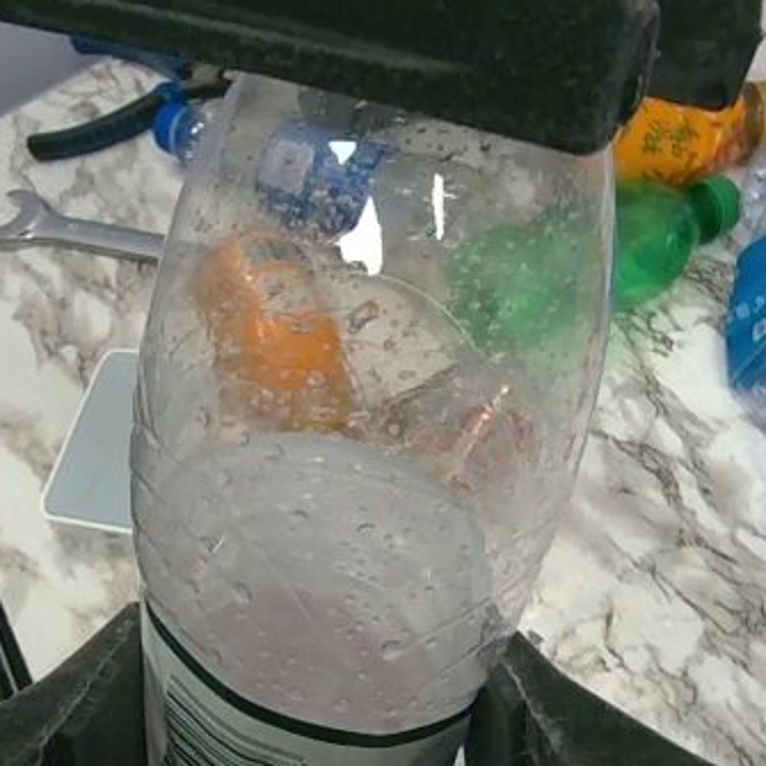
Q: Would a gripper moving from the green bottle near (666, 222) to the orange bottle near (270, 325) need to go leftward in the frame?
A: yes
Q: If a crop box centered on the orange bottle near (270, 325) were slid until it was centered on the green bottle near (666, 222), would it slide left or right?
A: right
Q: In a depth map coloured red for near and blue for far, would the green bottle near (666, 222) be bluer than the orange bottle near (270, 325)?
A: yes
